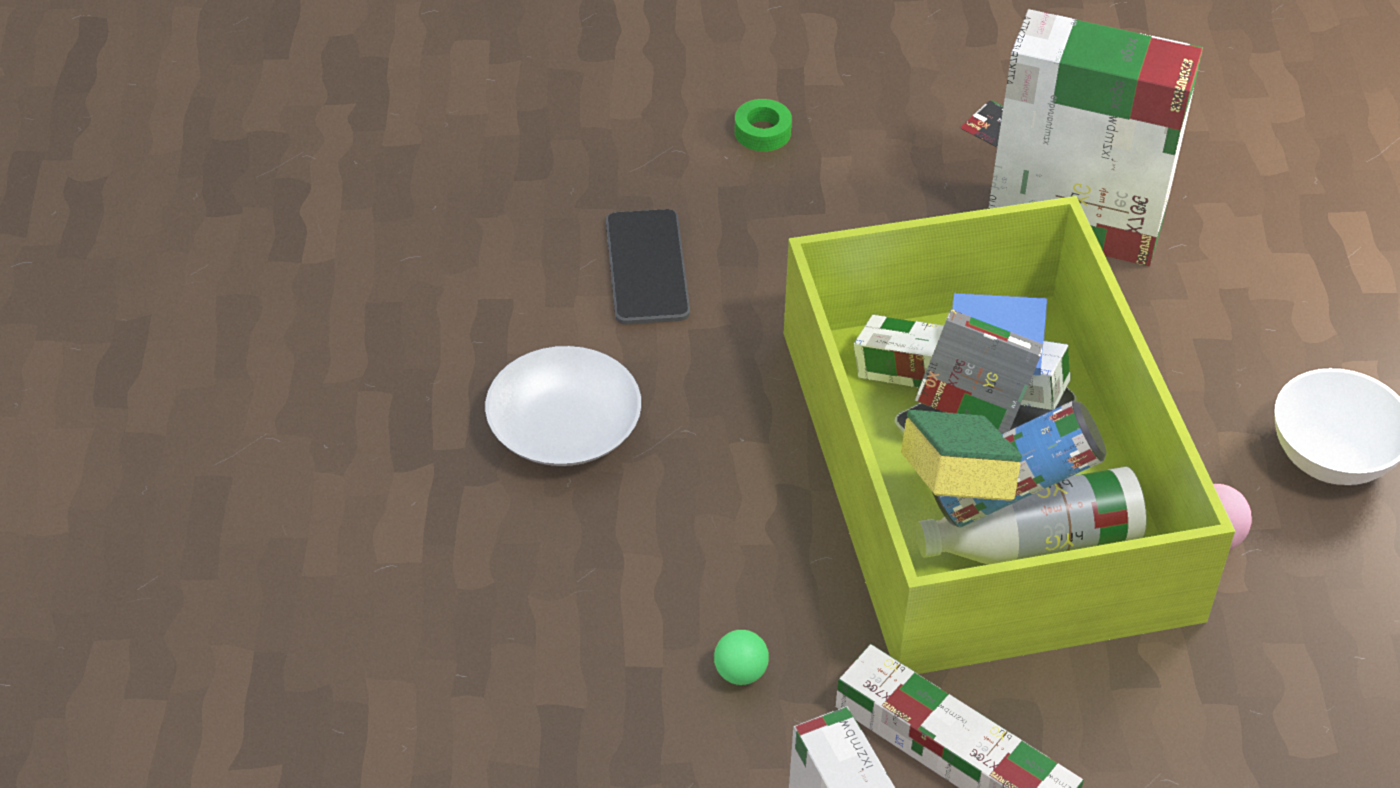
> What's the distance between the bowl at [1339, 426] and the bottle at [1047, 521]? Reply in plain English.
About 1ft.
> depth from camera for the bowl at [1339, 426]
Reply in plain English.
The camera is 6ft from the bowl at [1339, 426].
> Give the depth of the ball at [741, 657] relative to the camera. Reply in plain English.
Its depth is about 6ft.
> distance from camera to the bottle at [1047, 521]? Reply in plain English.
Approximately 6ft.
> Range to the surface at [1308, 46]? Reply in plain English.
Depth: 7ft.
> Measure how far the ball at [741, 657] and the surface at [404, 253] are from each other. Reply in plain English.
Estimated: 2ft.
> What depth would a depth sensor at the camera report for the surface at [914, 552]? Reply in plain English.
Estimated at 6ft.
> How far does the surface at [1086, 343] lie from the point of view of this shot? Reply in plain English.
About 6ft from the camera.
